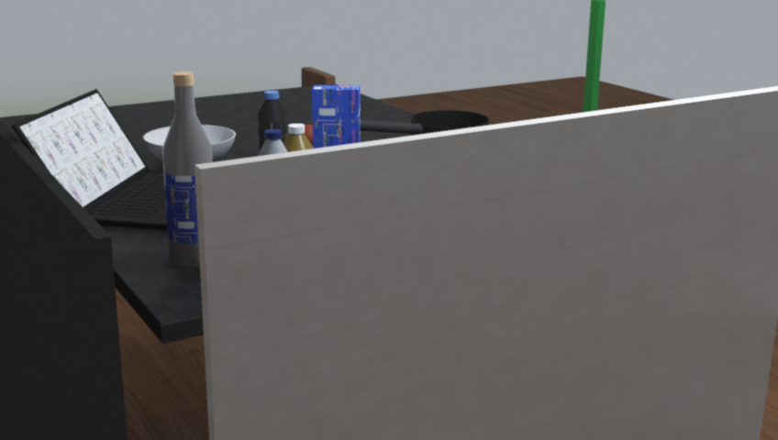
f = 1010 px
Tell me the distance from the camera to pixel (387, 237).
[1] 3.95 m
[2] 2.24 m
[3] 0.72 m
[4] 1.27 m

4

What's the depth to the bottle at (181, 174)?
[1] 1.55 m
[2] 2.41 m
[3] 3.75 m

1

Check which of the laptop at (96, 162) and pixel (342, 374) is farther from the camera.
[1] pixel (342, 374)
[2] the laptop at (96, 162)

2

What's the distance from my viewpoint to pixel (616, 258)?
[1] 0.81 m
[2] 1.49 m

2

Pixel (128, 118) and pixel (62, 106): which one is nearer to the camera?
[1] pixel (62, 106)
[2] pixel (128, 118)

1

does pixel (441, 121) exceed 1.1 m in distance from the camera
[1] No
[2] Yes

2

How far is pixel (150, 124) from me, looking through this camera?
[1] 2.51 m
[2] 4.04 m

1

